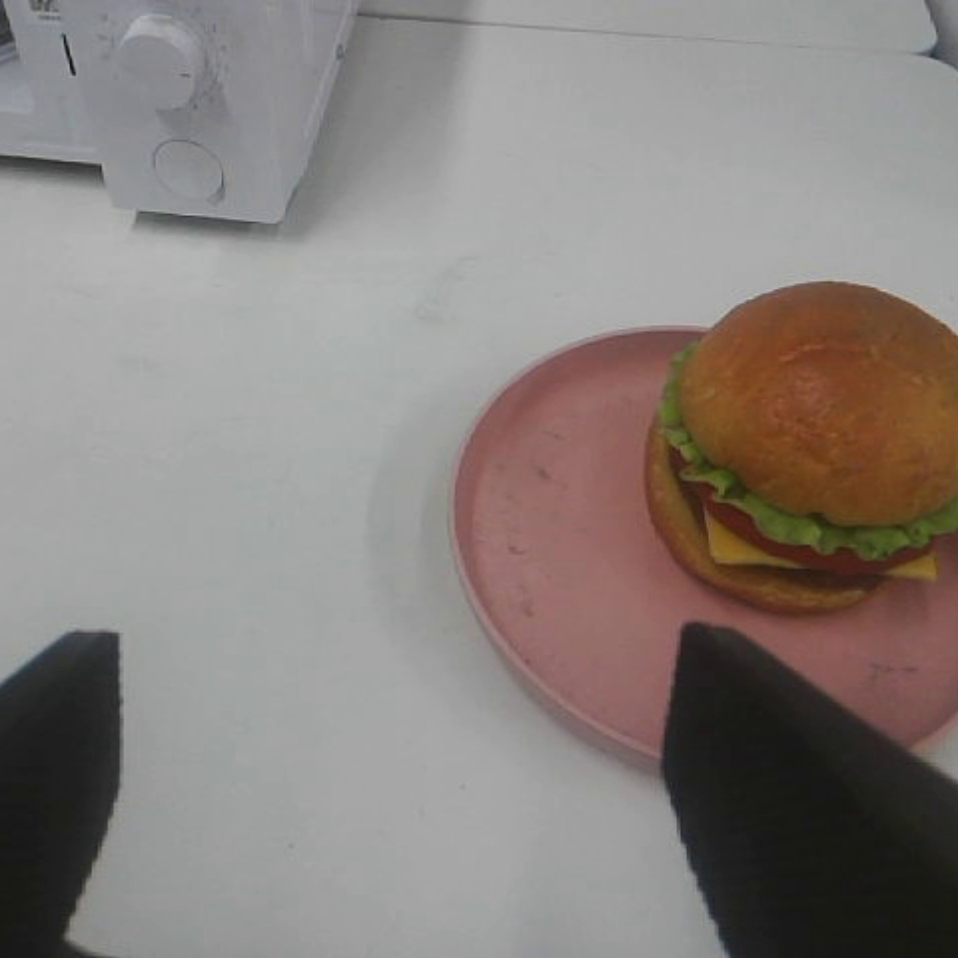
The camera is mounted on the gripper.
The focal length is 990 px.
Question: how far do I still have to push forward to be even with the burger seen at <825, 438>
Measure in mm. A rough figure will do.
Answer: 212

Question: If the hand keeps moving straight where it points, how far until the fingertips are level with the pink plate seen at <555, 561>? Measure in mm. A rough figure will do.
Answer: 260

Question: Sideways adjustment for the pink plate seen at <555, 561>? Measure in mm. A rough figure will do. Use signs: + is right.
Answer: +71

Question: gripper to the burger seen at <825, 438>: go left or go right?
Answer: right

